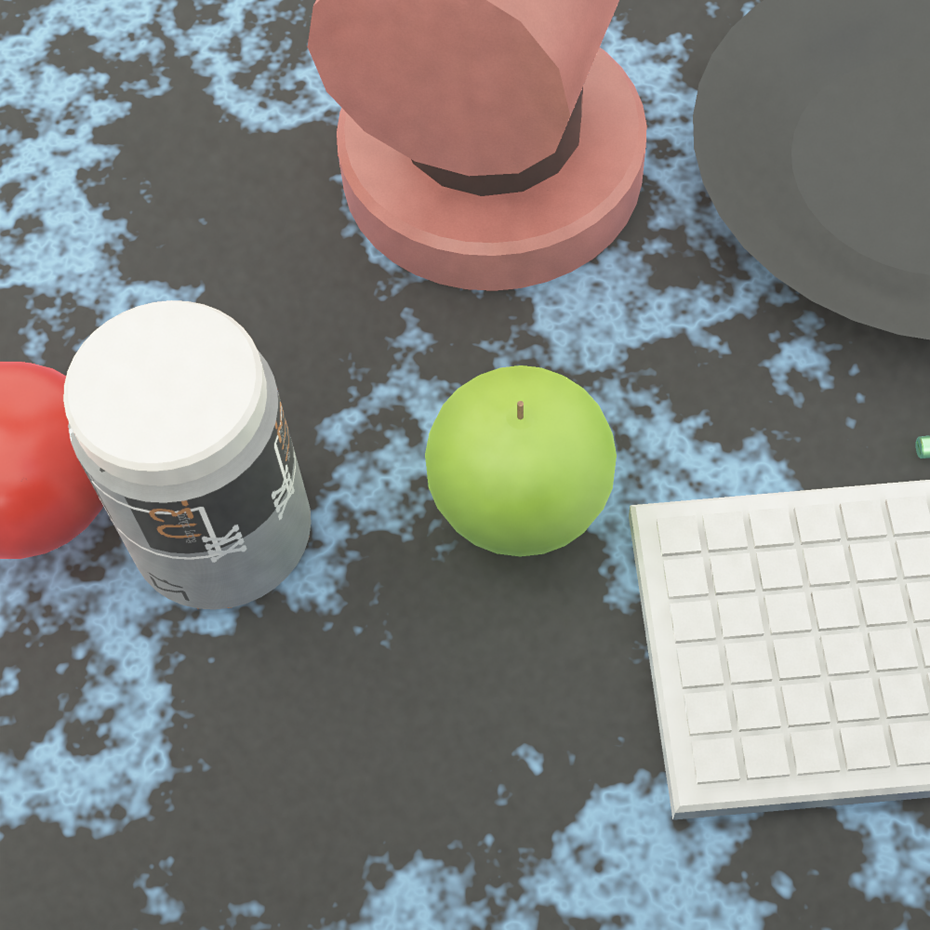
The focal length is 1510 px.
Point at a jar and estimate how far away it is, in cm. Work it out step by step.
Location: (189, 452)
Opposite edges: (102, 503), (281, 406)
Size in the image = sqrt((281 - 102)^2 + (503 - 406)^2) = 204 px
True size ≈ 7.5 cm
Distance from the camera = focal length * true size / size in the image = 1510 * 7.5 / 204 = 55.5 cm
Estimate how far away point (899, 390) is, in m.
0.664
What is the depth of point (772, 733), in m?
0.578
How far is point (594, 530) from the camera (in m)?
0.637
